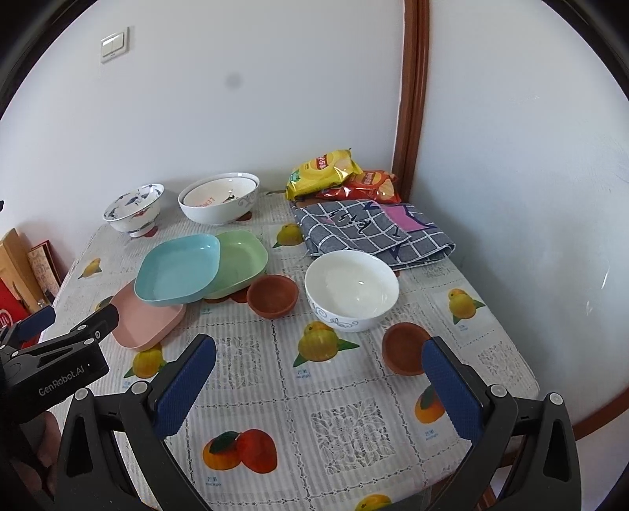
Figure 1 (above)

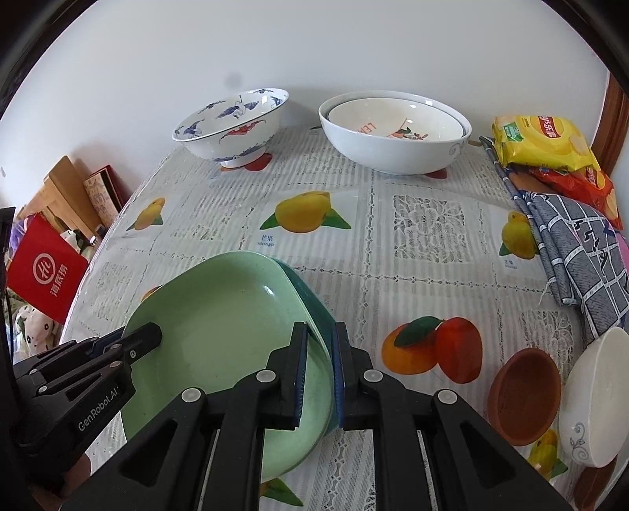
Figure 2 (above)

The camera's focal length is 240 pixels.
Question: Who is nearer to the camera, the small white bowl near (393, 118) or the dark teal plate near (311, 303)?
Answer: Of the small white bowl near (393, 118) and the dark teal plate near (311, 303), the one in front from the camera's view is the dark teal plate.

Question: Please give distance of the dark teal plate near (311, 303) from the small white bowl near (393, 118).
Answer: The actual distance between the dark teal plate near (311, 303) and the small white bowl near (393, 118) is close to 32 cm.

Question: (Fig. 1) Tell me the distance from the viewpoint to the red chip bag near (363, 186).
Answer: The z-distance from the camera to the red chip bag near (363, 186) is 53 cm.

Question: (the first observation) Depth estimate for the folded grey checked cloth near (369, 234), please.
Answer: From the lens, the folded grey checked cloth near (369, 234) is about 43 cm away.

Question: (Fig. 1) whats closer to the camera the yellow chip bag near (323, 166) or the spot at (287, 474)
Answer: Of the yellow chip bag near (323, 166) and the spot at (287, 474), the lower depth value goes to the spot at (287, 474).

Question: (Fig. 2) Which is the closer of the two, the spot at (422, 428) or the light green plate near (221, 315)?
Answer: Between the spot at (422, 428) and the light green plate near (221, 315), the one that comes first in depth is the spot at (422, 428).

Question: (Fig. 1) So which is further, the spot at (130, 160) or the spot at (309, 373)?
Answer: Of the spot at (130, 160) and the spot at (309, 373), the one farther from the camera is the spot at (130, 160).

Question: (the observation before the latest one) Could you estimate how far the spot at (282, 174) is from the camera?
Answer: The camera is separated from the spot at (282, 174) by 63 cm.

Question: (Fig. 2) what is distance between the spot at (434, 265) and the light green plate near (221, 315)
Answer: From the spot at (434, 265) to the light green plate near (221, 315) it is 17 cm.

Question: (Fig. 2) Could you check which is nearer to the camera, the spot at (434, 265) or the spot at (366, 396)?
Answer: Checking the spot at (434, 265) against the spot at (366, 396), the one with less depth is the spot at (366, 396).

